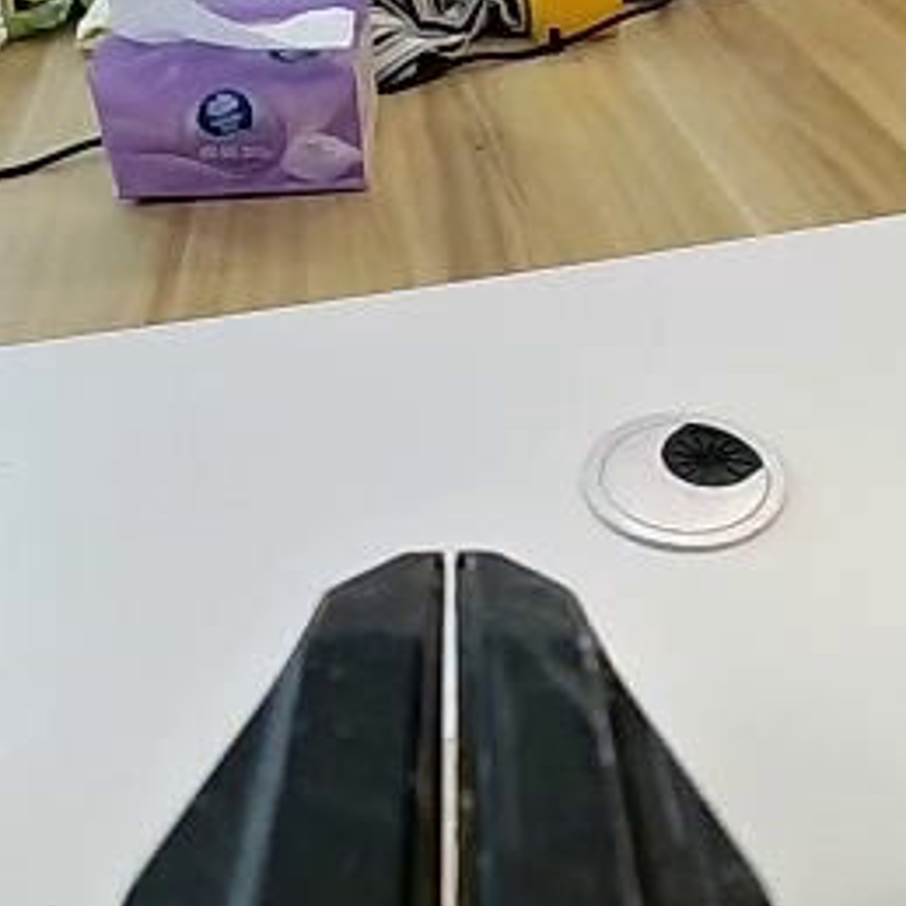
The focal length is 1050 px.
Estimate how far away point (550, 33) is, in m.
0.56
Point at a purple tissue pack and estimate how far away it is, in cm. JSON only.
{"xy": [232, 96], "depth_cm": 44.8}
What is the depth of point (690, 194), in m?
0.45
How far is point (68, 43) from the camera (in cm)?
62.5
